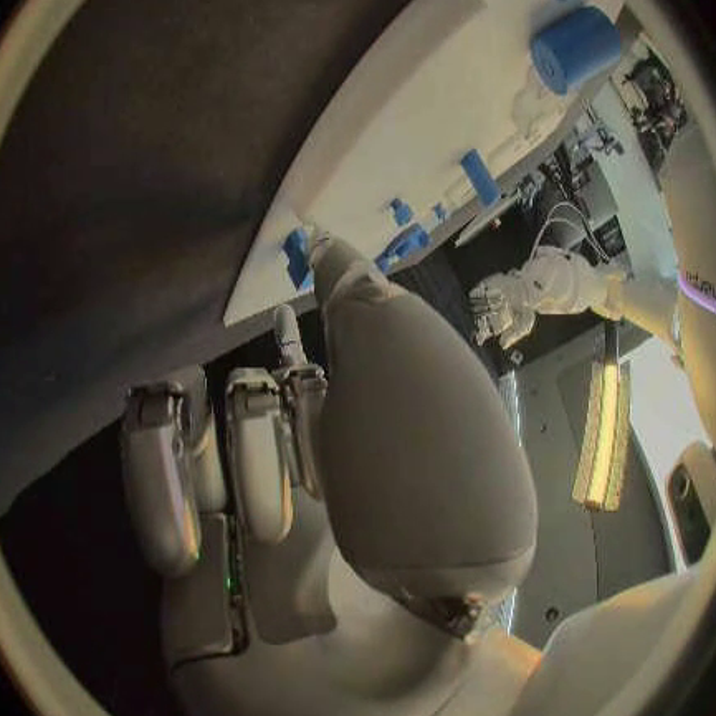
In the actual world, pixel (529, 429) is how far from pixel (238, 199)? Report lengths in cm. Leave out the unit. 238.5
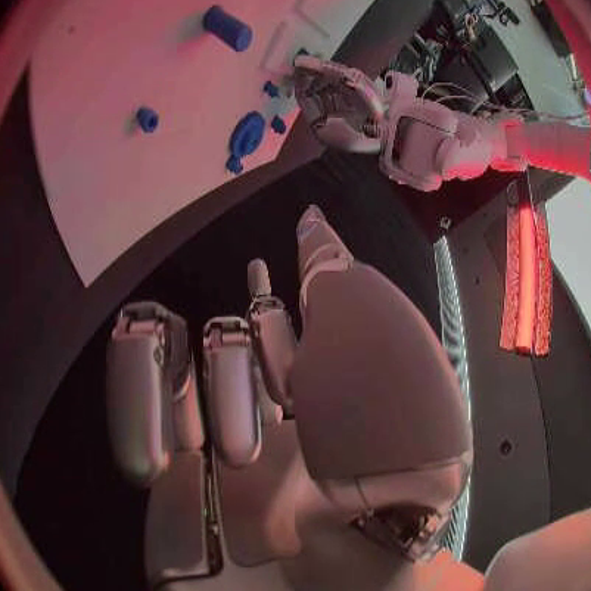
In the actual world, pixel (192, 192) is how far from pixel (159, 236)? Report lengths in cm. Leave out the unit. 7.2
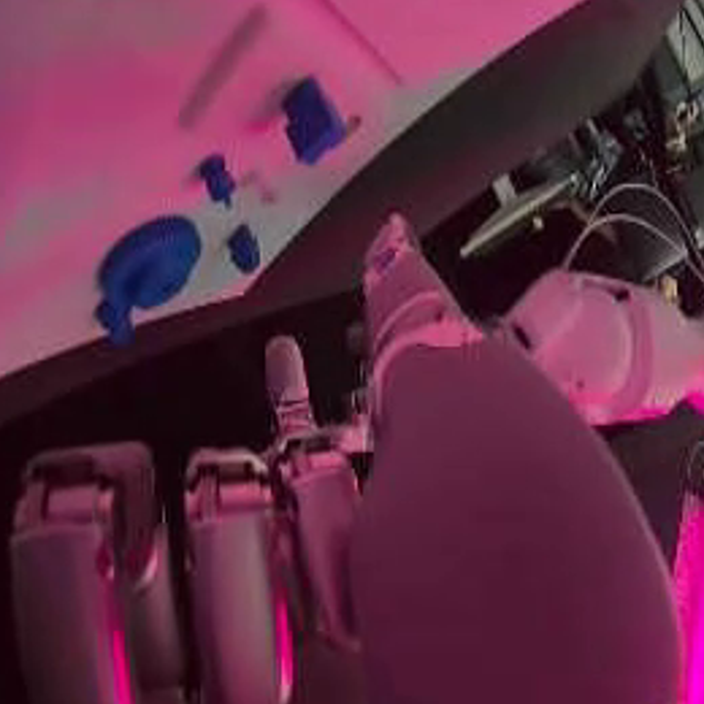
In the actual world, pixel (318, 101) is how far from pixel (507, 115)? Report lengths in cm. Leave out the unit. 27.6
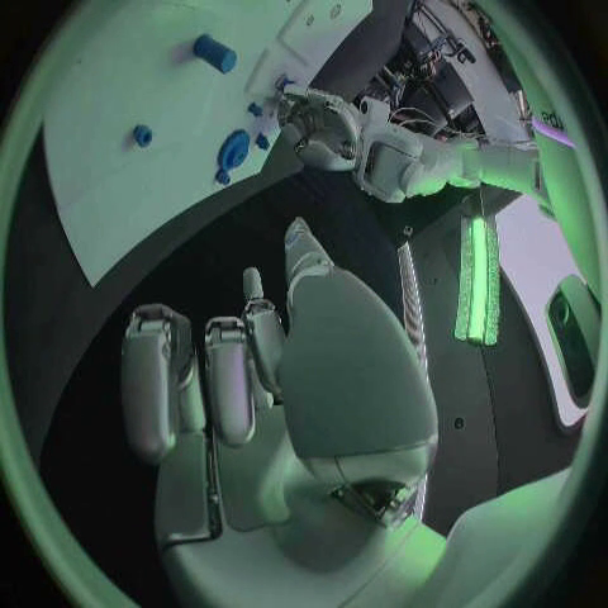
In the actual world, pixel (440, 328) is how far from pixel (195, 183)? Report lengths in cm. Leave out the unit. 188.3
